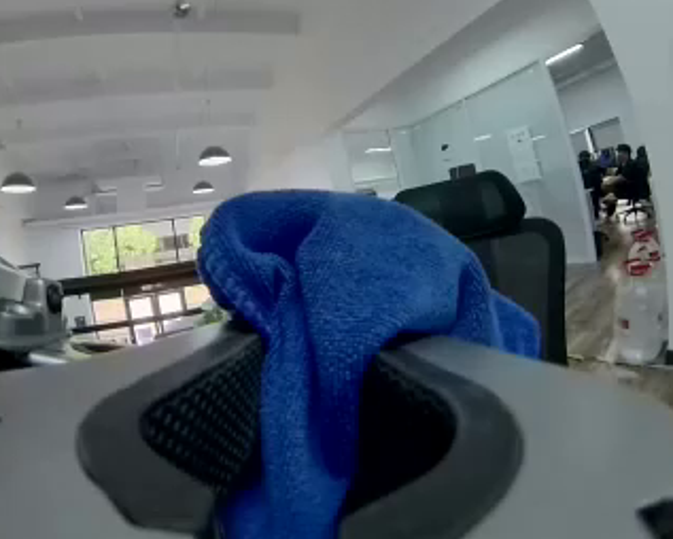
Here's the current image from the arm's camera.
the blue cloth seen at (328, 338) distance from lens: 9.6 cm
distance camera to the surface at (491, 15): 154.3 cm
lens-to-surface at (111, 64) distance: 304.3 cm
